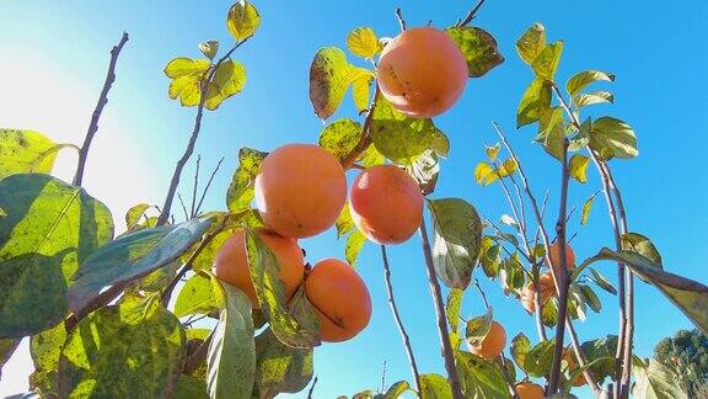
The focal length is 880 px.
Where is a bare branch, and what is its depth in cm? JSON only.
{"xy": [98, 110], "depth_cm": 76.5}
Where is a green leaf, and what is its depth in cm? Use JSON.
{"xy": [133, 257], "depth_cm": 54.5}
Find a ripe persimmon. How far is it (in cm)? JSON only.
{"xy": [300, 190], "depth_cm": 65.8}
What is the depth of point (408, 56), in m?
0.690
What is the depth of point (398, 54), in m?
0.698
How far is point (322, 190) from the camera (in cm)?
66.9
